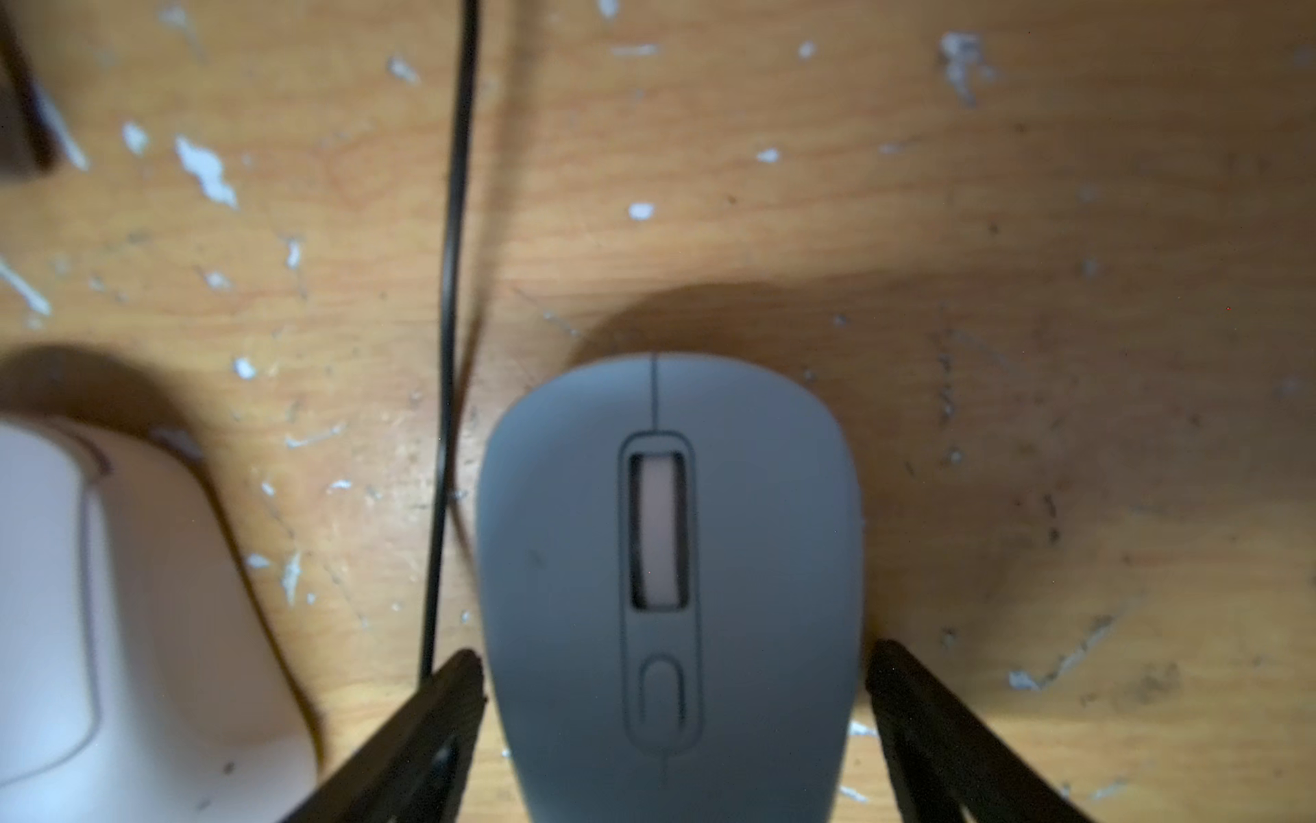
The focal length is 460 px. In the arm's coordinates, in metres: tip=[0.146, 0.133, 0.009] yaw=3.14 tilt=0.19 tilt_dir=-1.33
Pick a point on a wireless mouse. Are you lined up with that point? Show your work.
Wireless mouse: at (153, 724)
Where the gripper would land: (690, 658)
Offset right in the image ≈ -0.094 m
Offset up in the image ≈ 0.003 m
Image right, in the arm's axes = (cos(yaw), sin(yaw)) = (cos(3.14), sin(3.14)) = (-1.000, 0.002)
Image up, in the arm's axes = (-sin(yaw), cos(yaw)) = (-0.002, -1.000)
Move = offset right * image right + offset up * image up = -0.094 * (-1.000, 0.002) + 0.003 * (-0.002, -1.000) = (0.094, -0.003) m
Goal = tip + move = (0.146, 0.133) + (0.094, -0.003) = (0.240, 0.130) m
Distance to move = sqrt(0.094^2 + (-0.003)^2) = 0.094 m
Lined up (within 0.02 m)? 0.094 >= 0.02, so no
